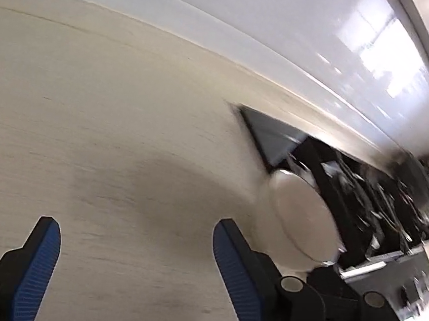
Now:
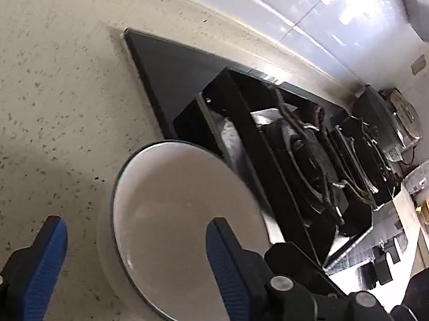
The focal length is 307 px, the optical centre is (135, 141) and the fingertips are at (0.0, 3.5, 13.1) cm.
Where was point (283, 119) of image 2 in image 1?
[341, 170]
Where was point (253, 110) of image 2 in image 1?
[323, 161]
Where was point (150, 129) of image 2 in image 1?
[263, 172]
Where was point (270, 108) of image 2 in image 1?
[333, 161]
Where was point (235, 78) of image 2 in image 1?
[311, 140]
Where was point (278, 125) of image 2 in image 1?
[338, 175]
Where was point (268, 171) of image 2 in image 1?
[333, 204]
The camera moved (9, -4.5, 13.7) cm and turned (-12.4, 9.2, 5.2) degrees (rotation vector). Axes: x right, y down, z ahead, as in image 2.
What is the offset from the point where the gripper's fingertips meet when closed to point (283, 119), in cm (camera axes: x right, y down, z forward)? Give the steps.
Match in image 1: (341, 170)
Lens distortion: too large to triangulate
Depth by eye: about 29.1 cm
Right of the camera: about 15.4 cm
Down from the camera: about -2.3 cm
Offset = (right, down, depth) - fingertips = (15.4, -2.3, 29.1) - (0.0, 3.5, 13.1) = (15.4, -5.8, 16.0) cm
Between the fingers? no
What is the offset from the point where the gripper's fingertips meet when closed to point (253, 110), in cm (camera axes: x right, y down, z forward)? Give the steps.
Match in image 1: (323, 161)
Lens distortion: too large to triangulate
Depth by eye: about 29.1 cm
Right of the camera: about 11.9 cm
Down from the camera: about -3.1 cm
Offset = (right, down, depth) - fingertips = (11.9, -3.1, 29.1) - (0.0, 3.5, 13.1) = (11.9, -6.6, 16.0) cm
Between the fingers? no
